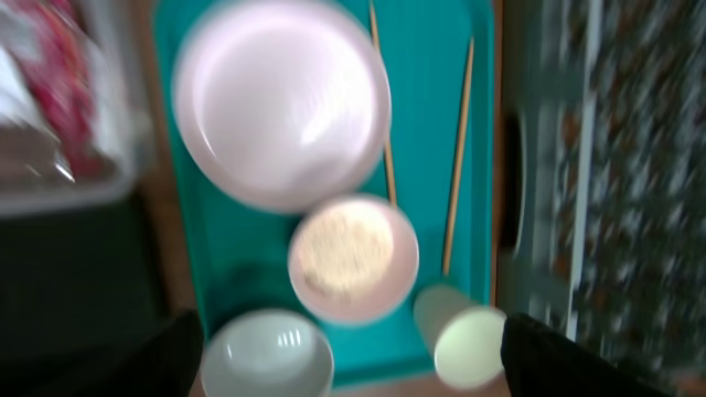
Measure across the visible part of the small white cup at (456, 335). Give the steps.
True span ≈ 7.6 cm
Edges: (427, 348), (505, 316)
Span in pixels = √((505 - 427)² + (348 - 316)²) = 84 px
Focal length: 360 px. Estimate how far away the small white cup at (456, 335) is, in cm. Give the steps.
Depth = focal length × true span / span in pixels = 360 × 7.6 / 84 = 32.6 cm
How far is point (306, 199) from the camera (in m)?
0.337
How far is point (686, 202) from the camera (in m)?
0.415
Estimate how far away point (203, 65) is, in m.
0.307
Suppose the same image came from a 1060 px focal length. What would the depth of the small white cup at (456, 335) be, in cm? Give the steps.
Depth = focal length × true span / span in pixels = 1060 × 7.6 / 84 = 95.9 cm
